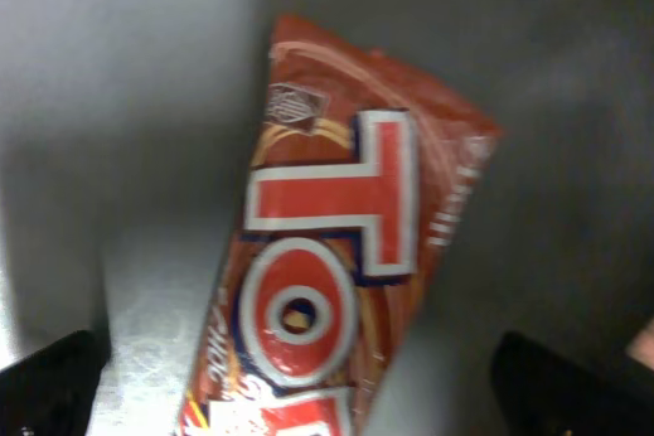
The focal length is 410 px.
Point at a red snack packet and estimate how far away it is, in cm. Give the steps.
Pixel: (373, 148)
Edge pixels: (238, 225), (431, 273)
Span in pixels = sqrt((431 - 238)^2 + (273 - 225)^2) = 199 px
Actual span: about 4.1 cm
Distance from the camera = focal length * actual span / span in pixels = 410 * 4.1 / 199 = 8.4 cm
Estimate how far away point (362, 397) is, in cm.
8.7
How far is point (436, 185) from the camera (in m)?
0.082
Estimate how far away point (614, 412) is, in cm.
6.1
